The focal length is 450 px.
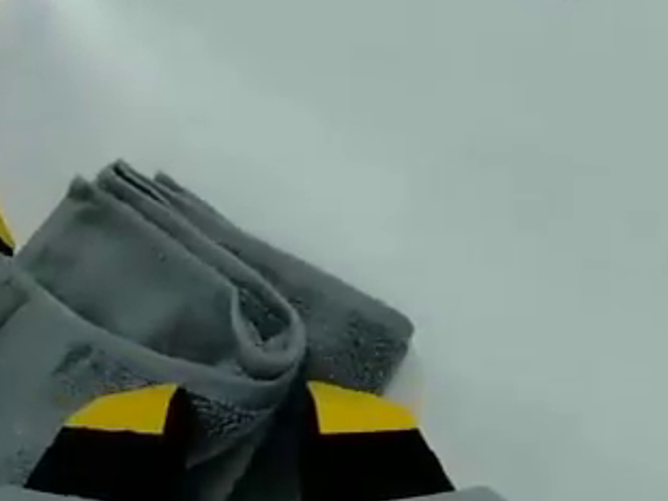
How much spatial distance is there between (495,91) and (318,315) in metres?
0.163

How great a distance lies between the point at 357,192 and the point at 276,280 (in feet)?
0.213

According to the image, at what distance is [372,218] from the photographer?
215 millimetres

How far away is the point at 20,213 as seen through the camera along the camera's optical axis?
0.829 ft

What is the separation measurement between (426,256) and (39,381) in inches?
7.04

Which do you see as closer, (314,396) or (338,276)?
(314,396)

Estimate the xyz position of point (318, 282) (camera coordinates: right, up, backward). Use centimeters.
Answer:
(-0.6, -1.3, -18.5)

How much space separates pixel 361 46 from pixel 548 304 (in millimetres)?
194

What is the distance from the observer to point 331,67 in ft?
0.880

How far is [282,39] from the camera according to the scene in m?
0.290

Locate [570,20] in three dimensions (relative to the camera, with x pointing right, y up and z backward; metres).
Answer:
(0.176, 0.147, -0.259)

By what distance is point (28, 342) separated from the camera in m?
0.173

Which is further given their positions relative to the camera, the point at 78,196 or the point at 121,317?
the point at 78,196

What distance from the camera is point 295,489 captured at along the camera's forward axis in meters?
0.159

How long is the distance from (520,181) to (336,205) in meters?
0.094

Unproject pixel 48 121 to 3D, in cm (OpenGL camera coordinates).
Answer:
(-22.3, 9.9, -29.6)

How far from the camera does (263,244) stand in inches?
7.91

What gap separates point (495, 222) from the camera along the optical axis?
0.667 feet

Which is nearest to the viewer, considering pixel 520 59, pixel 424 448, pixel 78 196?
pixel 424 448

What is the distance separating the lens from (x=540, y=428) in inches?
6.28

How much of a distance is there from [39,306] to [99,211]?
5.9 centimetres

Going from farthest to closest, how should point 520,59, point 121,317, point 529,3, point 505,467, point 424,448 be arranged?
point 529,3 > point 520,59 > point 121,317 > point 505,467 > point 424,448

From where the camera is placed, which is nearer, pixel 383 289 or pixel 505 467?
pixel 505 467
